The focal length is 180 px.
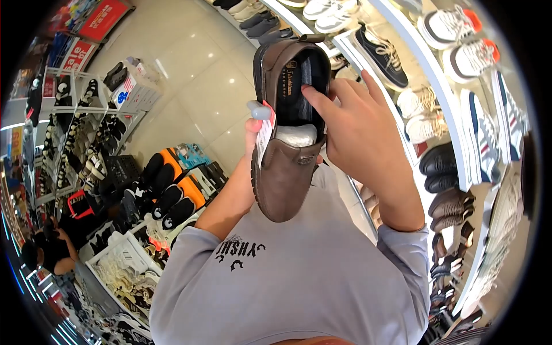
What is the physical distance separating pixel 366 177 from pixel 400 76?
597 millimetres

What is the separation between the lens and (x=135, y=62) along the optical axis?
1.109 meters

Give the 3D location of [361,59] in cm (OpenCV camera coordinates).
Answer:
(35.0, -43.0, 46.9)

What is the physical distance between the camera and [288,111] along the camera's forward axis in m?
0.222

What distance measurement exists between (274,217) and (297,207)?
0.038m

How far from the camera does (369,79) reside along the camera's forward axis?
16.5 centimetres

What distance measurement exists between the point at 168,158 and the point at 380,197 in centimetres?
103.2

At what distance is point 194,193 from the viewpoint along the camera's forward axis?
946 mm

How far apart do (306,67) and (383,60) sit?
1.586 ft

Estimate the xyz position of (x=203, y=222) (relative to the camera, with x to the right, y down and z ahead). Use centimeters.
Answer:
(-12.4, 9.2, 32.5)

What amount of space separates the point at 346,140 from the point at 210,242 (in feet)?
0.913

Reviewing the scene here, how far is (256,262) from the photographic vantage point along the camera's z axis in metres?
0.214

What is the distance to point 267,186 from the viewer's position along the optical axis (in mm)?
230

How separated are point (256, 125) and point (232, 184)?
0.141 metres

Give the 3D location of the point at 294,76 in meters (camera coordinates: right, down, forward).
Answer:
(0.036, -0.126, 0.198)

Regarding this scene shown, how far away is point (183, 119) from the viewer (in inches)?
58.53

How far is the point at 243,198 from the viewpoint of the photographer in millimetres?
322

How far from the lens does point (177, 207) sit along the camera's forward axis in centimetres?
92.7
